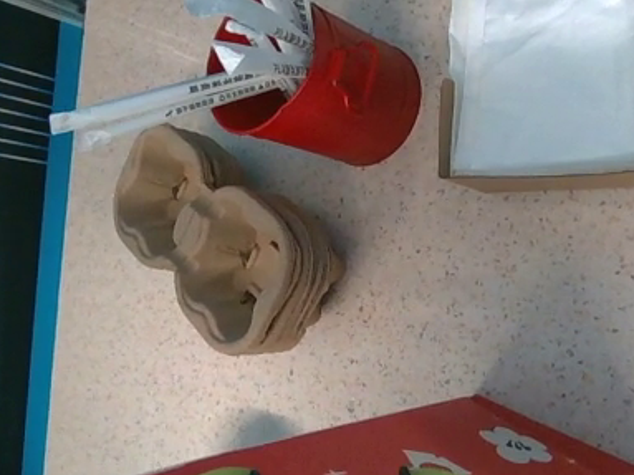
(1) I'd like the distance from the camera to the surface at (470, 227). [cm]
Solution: It's about 42.2 cm away.
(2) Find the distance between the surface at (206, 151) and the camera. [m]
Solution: 0.503 m.
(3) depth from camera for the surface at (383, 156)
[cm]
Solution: It's about 47.1 cm away.
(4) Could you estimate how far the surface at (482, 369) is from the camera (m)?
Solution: 0.407 m.
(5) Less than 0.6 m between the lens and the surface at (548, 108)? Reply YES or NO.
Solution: YES
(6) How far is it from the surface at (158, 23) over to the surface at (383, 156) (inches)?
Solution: Approximately 13.8 in.
